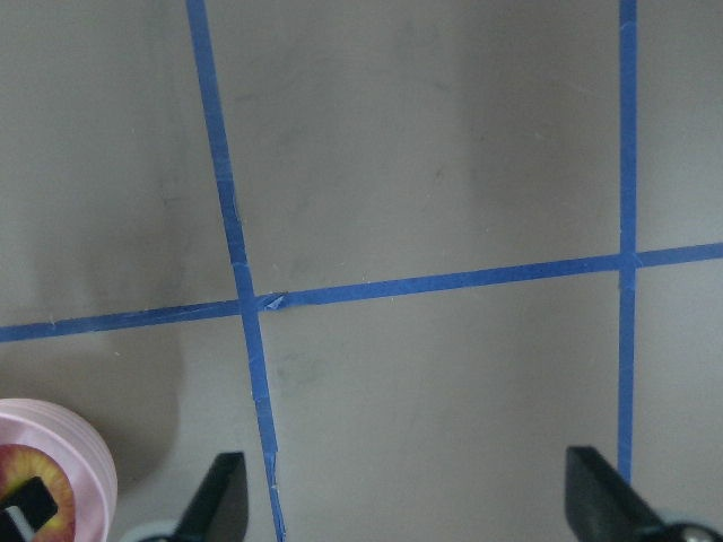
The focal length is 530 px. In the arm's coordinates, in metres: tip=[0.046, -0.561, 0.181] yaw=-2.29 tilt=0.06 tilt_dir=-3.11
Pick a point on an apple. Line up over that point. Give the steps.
Apple: pixel (20, 462)
Where the gripper would land: (373, 326)
Offset right in the image ≈ -0.192 m
Offset up in the image ≈ -0.055 m
Image right, in the arm's axes = (cos(yaw), sin(yaw)) = (cos(-2.29), sin(-2.29)) = (-0.659, -0.752)
Image up, in the arm's axes = (-sin(yaw), cos(yaw)) = (0.752, -0.659)
Move = offset right · image right + offset up · image up = -0.192 · (-0.659, -0.752) + (-0.055) · (0.752, -0.659) = (0.085, 0.181) m
New position = tip + move = (0.046, -0.561) + (0.085, 0.181) = (0.131, -0.380) m
Length of the move = √(0.085² + 0.181²) = 0.200 m
Lined up before the move (within 0.02 m)? 0.200 ≥ 0.02, so no
